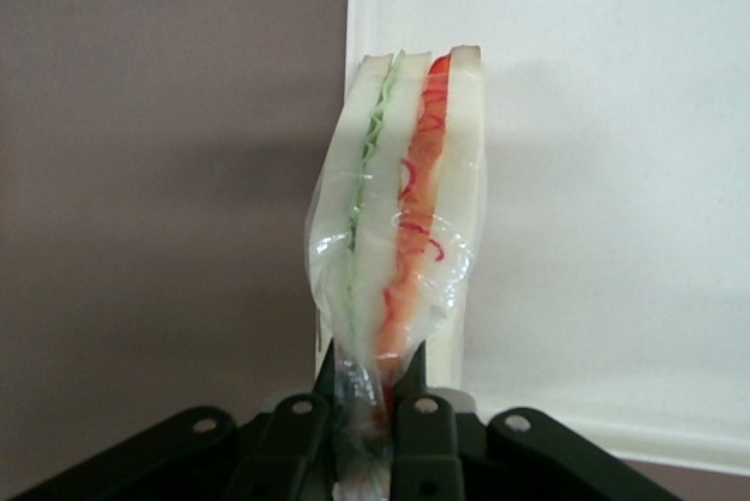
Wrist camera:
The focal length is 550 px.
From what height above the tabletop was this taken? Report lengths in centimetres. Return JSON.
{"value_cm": 24.2}
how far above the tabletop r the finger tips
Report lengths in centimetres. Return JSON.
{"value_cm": 9.5}
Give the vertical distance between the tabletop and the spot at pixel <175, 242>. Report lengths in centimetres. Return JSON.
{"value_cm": 0.0}
